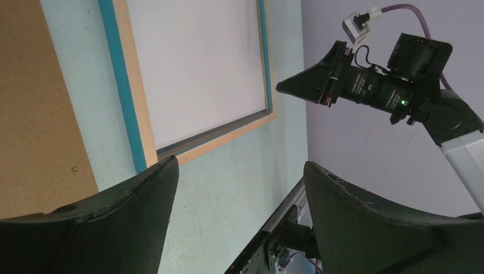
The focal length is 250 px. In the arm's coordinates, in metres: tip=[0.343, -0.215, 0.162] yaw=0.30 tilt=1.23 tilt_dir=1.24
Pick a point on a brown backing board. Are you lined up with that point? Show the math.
Brown backing board: pixel (45, 173)
Going straight down, the gripper lands at: (101, 156)
Gap right in the picture ≈ -0.045 m
Gap up in the picture ≈ -0.010 m
Picture right, in the arm's axes = (cos(yaw), sin(yaw)) = (cos(0.30), sin(0.30)) = (0.955, 0.296)
Picture up, in the arm's axes = (-sin(yaw), cos(yaw)) = (-0.296, 0.955)
Move = gap right · picture right + gap up · picture up = -0.045 · (0.955, 0.296) + (-0.010) · (-0.296, 0.955) = (-0.040, -0.023) m
Goal = tip + move = (0.343, -0.215) + (-0.040, -0.023) = (0.303, -0.238) m
Distance to move = √((-0.040)² + (-0.023)²) = 0.046 m
Lined up (within 0.02 m)? 0.046 ≥ 0.02, so no
